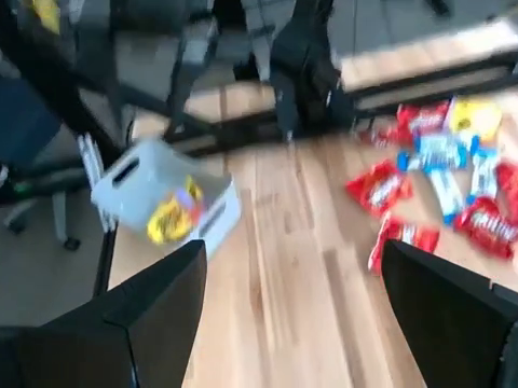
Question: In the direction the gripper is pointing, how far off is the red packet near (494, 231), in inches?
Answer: The red packet near (494, 231): 11.4 inches.

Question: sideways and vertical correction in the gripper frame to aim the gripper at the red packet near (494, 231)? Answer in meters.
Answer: You'd move 0.271 meters to the right and 0.138 meters down.

